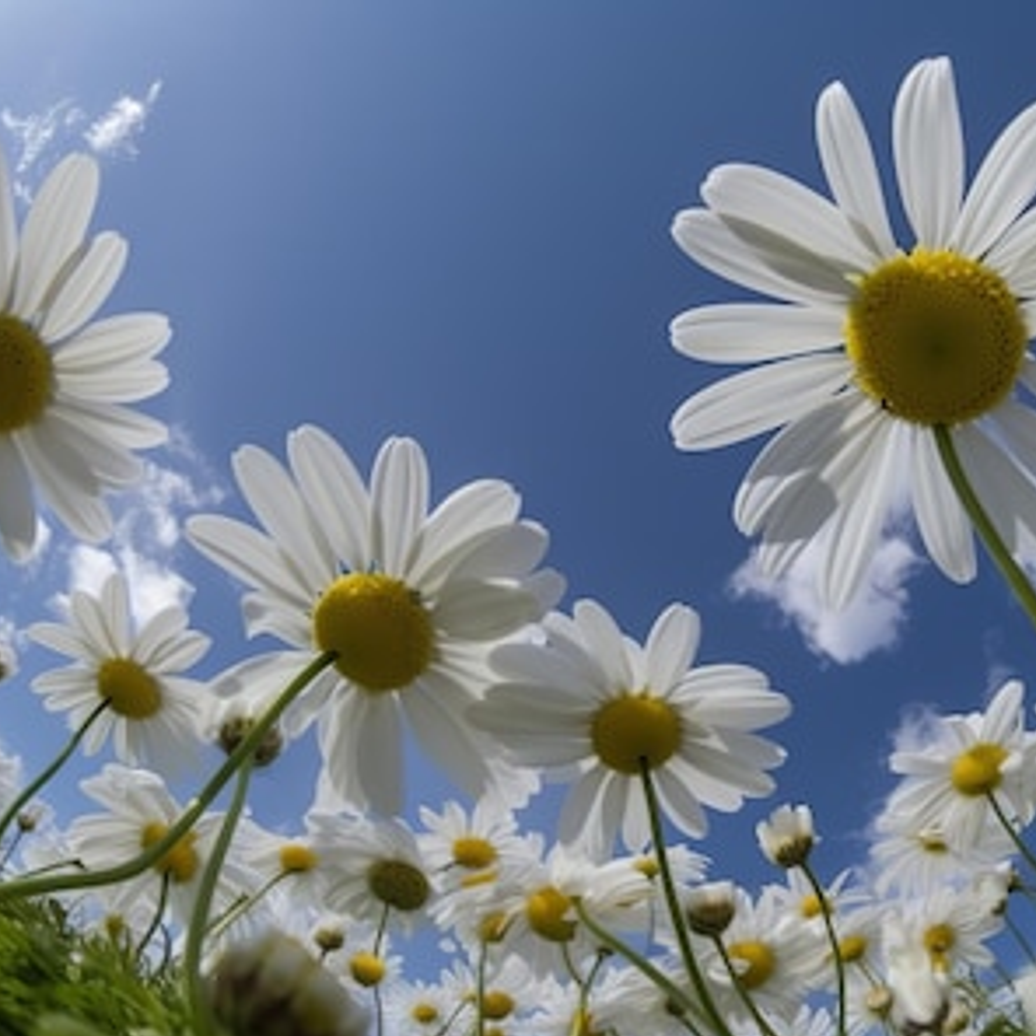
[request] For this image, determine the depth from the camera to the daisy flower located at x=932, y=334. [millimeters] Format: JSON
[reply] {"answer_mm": 152}
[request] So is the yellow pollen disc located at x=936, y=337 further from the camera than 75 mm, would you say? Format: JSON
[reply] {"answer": true}
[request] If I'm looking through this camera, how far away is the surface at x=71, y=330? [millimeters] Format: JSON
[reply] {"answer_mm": 172}
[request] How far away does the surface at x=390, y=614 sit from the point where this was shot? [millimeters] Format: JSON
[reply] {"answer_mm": 155}
